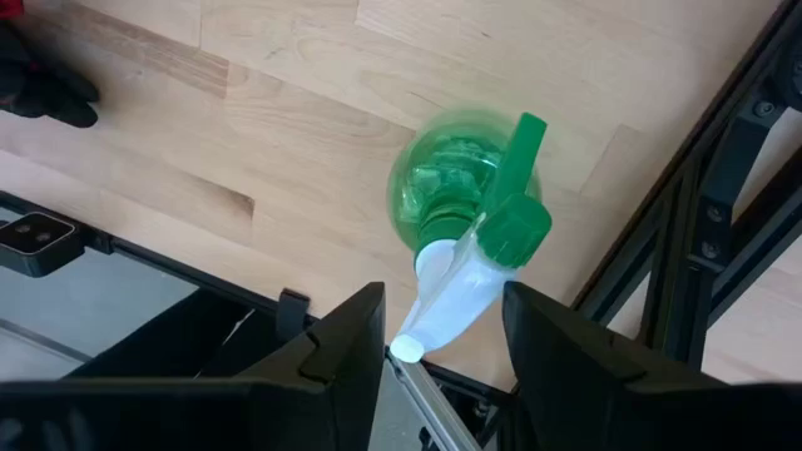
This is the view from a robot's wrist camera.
the dark frame rail near <702, 214> left/right of gripper = right
